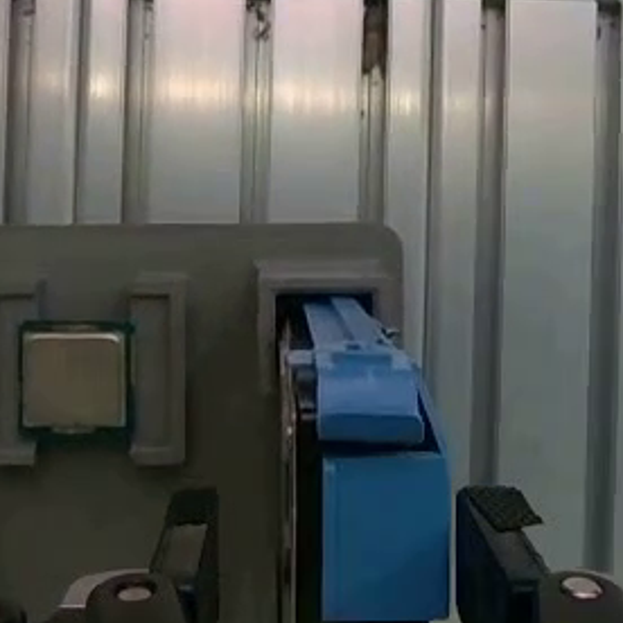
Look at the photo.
Width-wise, the square processor chip comes in at 3.3 cm.
The picture puts the disk at a depth of 14.2 cm.
